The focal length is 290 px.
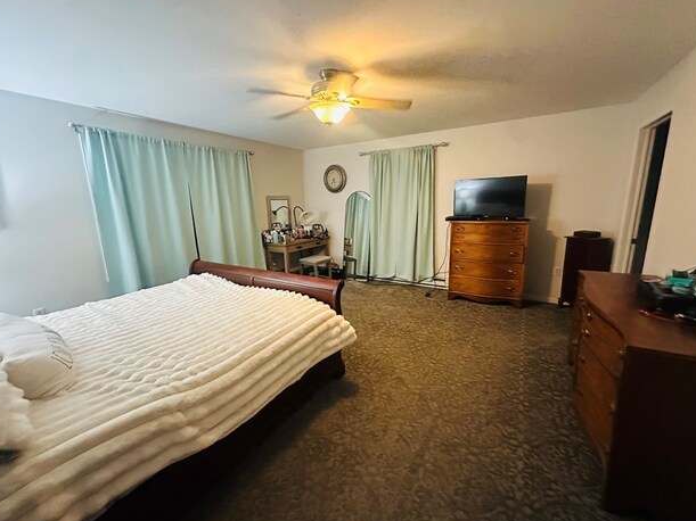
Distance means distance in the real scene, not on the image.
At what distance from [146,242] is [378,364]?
2.74 m

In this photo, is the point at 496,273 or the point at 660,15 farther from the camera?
the point at 496,273

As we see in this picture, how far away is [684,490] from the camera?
110 cm

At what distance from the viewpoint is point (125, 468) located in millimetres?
911

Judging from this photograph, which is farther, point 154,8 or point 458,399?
point 458,399

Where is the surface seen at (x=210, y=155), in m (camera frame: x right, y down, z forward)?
(-1.75, -1.33, 3.70)

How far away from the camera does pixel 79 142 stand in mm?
2693

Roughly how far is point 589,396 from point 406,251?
3.07 m

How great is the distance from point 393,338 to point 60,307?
3.13 metres

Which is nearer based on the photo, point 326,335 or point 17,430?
point 17,430

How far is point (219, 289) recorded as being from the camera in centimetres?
241

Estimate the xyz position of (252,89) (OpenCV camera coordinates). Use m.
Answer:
(-0.79, -1.41, 2.42)

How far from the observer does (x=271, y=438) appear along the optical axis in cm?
165

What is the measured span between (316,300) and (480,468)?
133cm

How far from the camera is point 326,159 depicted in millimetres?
4935

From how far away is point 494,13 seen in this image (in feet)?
5.00

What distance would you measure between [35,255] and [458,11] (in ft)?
11.9

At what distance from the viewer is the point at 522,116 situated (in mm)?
3401

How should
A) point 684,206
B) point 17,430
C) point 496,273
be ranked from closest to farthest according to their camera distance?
point 17,430
point 684,206
point 496,273

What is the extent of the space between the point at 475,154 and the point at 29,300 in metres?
4.92

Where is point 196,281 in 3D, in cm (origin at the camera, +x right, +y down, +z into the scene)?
(-136, 19, 260)

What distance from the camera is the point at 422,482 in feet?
4.50

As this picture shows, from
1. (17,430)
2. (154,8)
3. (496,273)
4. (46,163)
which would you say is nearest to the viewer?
(17,430)
